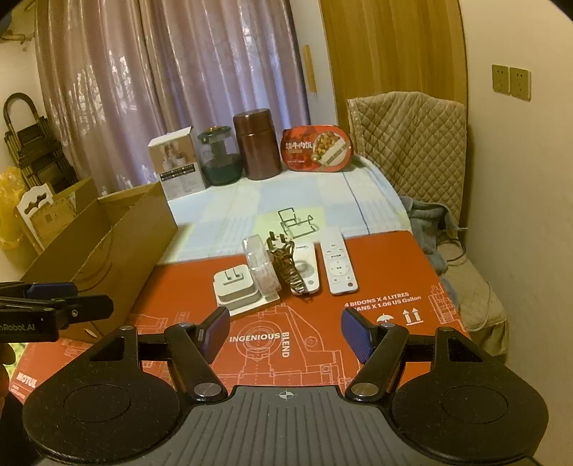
- Which way would a fan aimed from the white plug adapter at the white remote push the air, right or left as seen by the camera?
(1) right
(2) left
- (1)
- If someone pokes the left side of the white remote from the camera's perspective, does it slide farther or closer with respect to the white plug adapter?
(1) closer
(2) farther
- (2)
